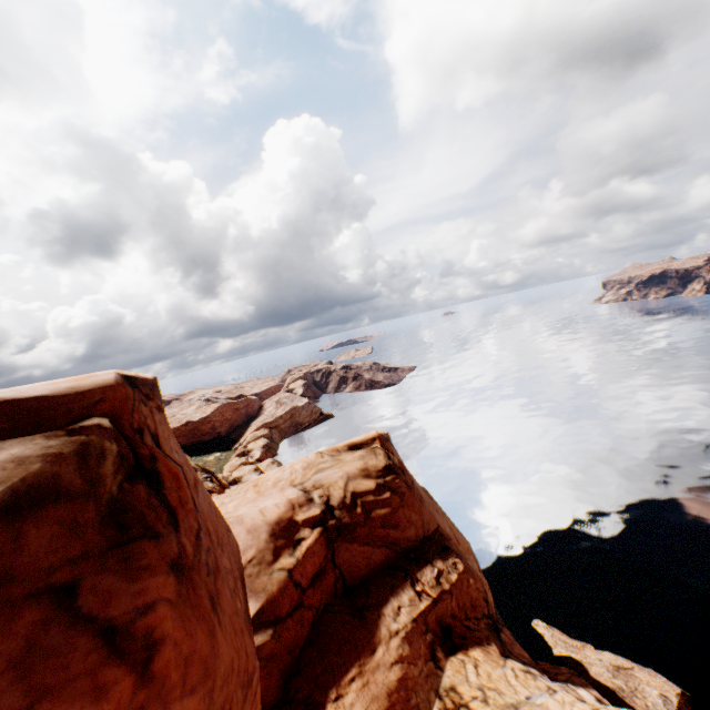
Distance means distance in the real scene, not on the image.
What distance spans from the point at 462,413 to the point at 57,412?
8044 cm

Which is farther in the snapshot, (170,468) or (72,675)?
(170,468)

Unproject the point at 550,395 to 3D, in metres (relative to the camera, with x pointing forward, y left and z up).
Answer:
(77.31, -42.64, -8.82)

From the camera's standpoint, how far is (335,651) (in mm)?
13352

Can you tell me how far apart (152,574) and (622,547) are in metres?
44.3

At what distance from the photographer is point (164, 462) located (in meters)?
6.19

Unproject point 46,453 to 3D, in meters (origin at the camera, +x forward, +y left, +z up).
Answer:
(4.81, 4.18, -1.33)

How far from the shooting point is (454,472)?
183ft

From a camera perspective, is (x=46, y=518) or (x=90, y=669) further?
(x=46, y=518)

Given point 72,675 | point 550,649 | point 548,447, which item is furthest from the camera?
point 548,447

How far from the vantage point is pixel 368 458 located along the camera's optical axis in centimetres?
2234

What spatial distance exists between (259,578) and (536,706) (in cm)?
1050

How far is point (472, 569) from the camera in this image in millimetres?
18391

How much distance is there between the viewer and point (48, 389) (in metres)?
5.93

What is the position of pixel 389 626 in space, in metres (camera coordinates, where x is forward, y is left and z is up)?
(14.62, -1.44, -11.17)

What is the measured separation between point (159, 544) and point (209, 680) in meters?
1.88

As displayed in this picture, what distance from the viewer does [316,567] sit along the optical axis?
15641mm

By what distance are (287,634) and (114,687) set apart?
11820 millimetres

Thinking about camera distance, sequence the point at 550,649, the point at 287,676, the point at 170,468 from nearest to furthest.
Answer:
the point at 170,468
the point at 287,676
the point at 550,649

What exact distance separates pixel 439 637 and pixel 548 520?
105 feet

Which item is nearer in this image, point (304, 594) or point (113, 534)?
point (113, 534)

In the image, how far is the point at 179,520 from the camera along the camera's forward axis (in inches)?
214

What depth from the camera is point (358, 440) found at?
24469mm
